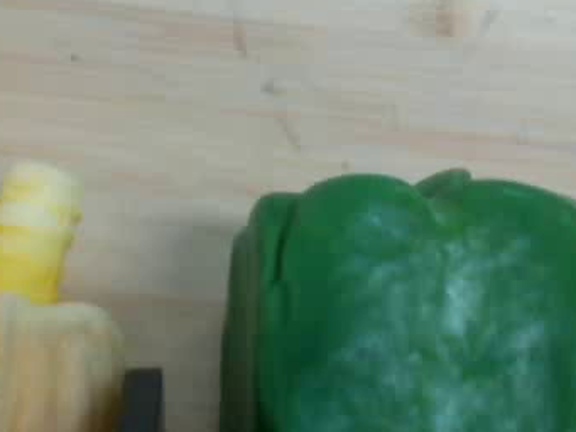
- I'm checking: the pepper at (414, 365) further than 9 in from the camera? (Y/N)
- N
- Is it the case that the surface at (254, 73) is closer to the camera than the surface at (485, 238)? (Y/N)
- N
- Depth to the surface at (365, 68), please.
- 10.0 in
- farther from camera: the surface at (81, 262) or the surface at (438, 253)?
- the surface at (81, 262)
